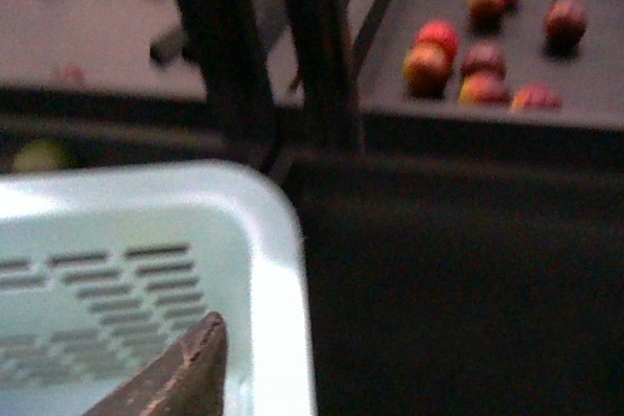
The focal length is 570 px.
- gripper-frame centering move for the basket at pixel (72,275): left by 0.144 m, then down by 0.073 m
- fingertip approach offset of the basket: 0.116 m
